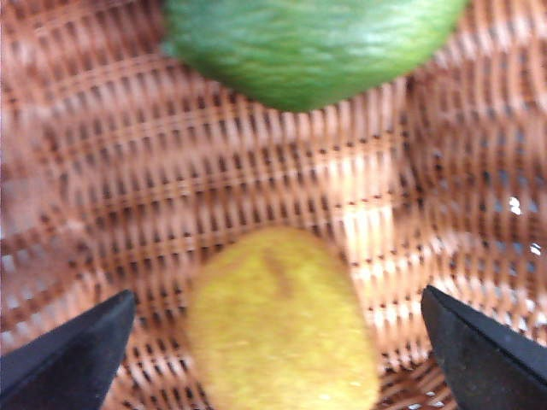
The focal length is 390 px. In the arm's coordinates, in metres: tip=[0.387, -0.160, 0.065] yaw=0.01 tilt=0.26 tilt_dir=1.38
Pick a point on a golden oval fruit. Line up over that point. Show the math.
Golden oval fruit: at (282, 324)
Going straight down, the gripper lands at: (283, 298)
Offset right in the image: about -0.002 m
Offset up in the image: about 0.000 m
Image right, in the arm's axes = (cos(yaw), sin(yaw)) = (cos(0.01), sin(0.01)) = (1.000, 0.010)
Image up, in the arm's axes = (-sin(yaw), cos(yaw)) = (-0.010, 1.000)
Move = offset right * image right + offset up * image up = -0.002 * (1.000, 0.010) + 0.000 * (-0.010, 1.000) = (-0.002, 0.000) m
New position = tip + move = (0.387, -0.160) + (-0.002, 0.000) = (0.385, -0.160) m
Length of the move = sqrt((-0.002)^2 + 0.000^2) = 0.002 m
Lined up before moving (within 0.02 m)? 0.002 < 0.02, so yes
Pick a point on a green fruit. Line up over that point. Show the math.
Green fruit: at (308, 42)
Going straight down, the gripper lands at: (283, 298)
Offset right in the image: about 0.005 m
Offset up in the image: about 0.072 m
Image right, in the arm's axes = (cos(yaw), sin(yaw)) = (cos(0.01), sin(0.01)) = (1.000, 0.010)
Image up, in the arm's axes = (-sin(yaw), cos(yaw)) = (-0.010, 1.000)
Move = offset right * image right + offset up * image up = 0.005 * (1.000, 0.010) + 0.072 * (-0.010, 1.000) = (0.004, 0.072) m
New position = tip + move = (0.387, -0.160) + (0.004, 0.072) = (0.391, -0.088) m
Length of the move = sqrt(0.004^2 + 0.072^2) = 0.072 m
Lined up before moving (within 0.02 m)? 0.072 >= 0.02, so no
